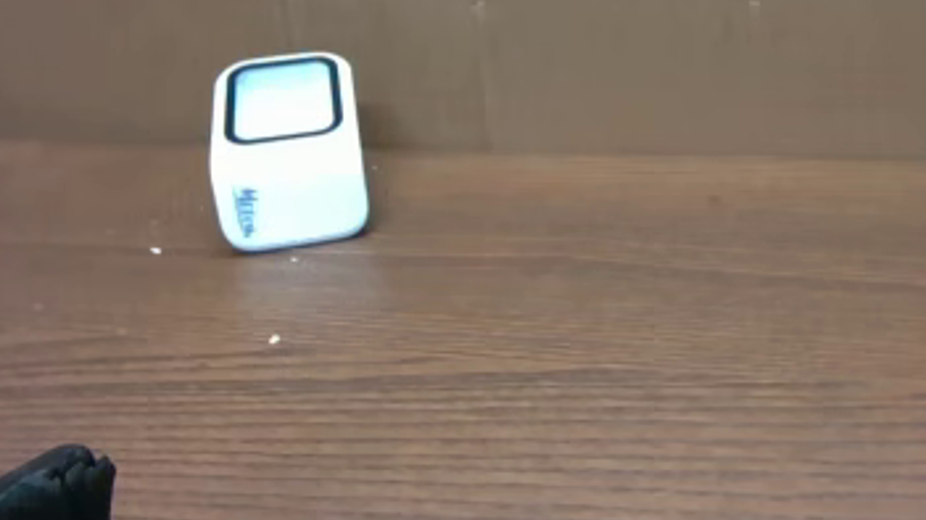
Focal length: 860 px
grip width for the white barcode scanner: 0.089 m
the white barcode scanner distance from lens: 0.514 m
